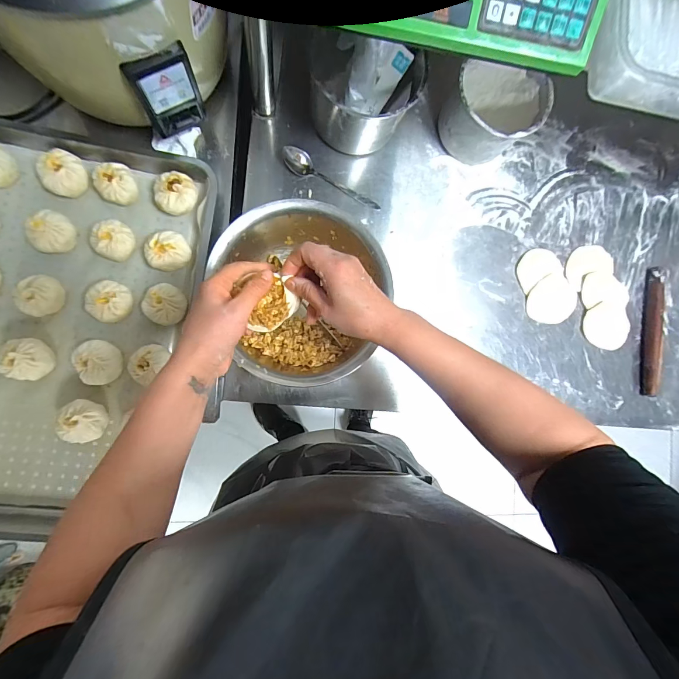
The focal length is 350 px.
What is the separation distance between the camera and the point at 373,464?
0.482 m

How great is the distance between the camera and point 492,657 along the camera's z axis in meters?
0.154

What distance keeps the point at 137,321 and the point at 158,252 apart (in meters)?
0.119

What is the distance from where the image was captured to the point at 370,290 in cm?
35.4

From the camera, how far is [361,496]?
0.264m

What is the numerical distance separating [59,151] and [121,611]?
0.612 m

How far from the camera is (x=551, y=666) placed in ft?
0.498

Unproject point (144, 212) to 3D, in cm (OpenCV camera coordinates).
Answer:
(-32.2, -20.9, 57.0)

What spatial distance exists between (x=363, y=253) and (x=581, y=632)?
481mm

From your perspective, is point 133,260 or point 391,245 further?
point 391,245

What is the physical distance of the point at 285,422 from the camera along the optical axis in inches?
49.45

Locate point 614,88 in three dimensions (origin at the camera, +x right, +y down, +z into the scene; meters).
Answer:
(0.316, -0.289, 0.398)

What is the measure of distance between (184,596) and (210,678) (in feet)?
0.142

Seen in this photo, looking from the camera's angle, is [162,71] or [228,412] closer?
[162,71]

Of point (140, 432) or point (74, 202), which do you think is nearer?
point (140, 432)

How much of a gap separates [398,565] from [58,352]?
590mm

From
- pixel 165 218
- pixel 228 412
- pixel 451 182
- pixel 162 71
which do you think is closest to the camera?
pixel 162 71

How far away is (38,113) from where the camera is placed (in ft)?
1.791

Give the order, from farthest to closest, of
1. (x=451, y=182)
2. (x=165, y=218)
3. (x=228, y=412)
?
1. (x=228, y=412)
2. (x=451, y=182)
3. (x=165, y=218)

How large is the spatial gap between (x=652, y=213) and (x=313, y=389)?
0.784 m

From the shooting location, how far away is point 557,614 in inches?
6.83

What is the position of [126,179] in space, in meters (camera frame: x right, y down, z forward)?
(-0.321, -0.241, 0.522)

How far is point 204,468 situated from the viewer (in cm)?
125.6
